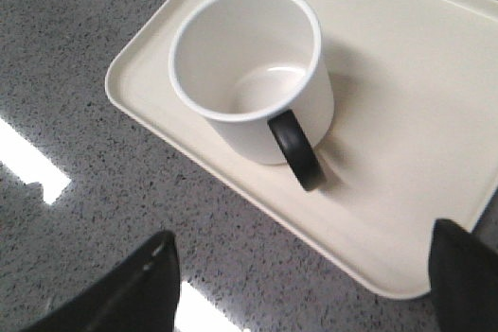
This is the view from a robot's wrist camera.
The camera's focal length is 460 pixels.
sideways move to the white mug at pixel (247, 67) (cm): left by 4
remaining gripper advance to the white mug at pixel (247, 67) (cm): 25
